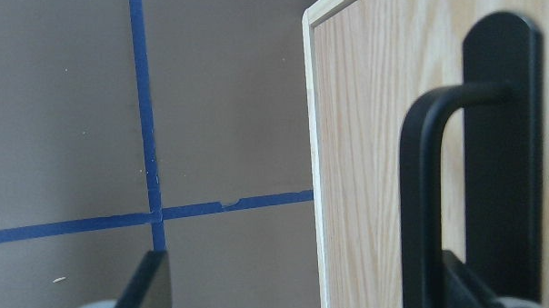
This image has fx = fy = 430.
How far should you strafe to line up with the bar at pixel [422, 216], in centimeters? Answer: 3.8 cm to the right
